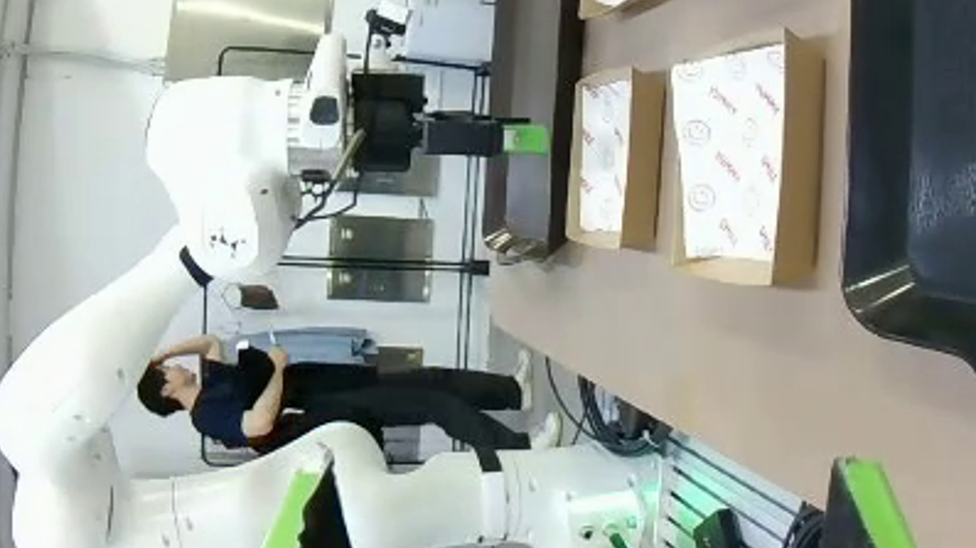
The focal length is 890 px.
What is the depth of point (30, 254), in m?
3.644
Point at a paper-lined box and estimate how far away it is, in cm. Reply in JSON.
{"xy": [620, 104], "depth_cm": 71.6}
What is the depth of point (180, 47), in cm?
386.3
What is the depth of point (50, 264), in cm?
368.0
